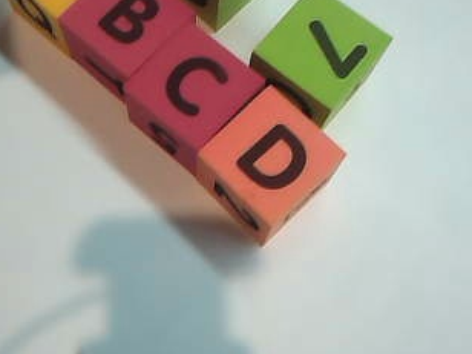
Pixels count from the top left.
Shove the yellow-orange block located at <272, 157> away from the magenta block located at <193, 85>: does it go left or right in this picture?
right
If the photo were a map with north at the top, would the magenta block located at <193, 85> be south of the yellow-orange block located at <272, 157>?
no
If the gripper were directly over the yellow-orange block located at <272, 157> but should be over the magenta block located at <193, 85>, which way should it shift to correct the error, right or left?
left
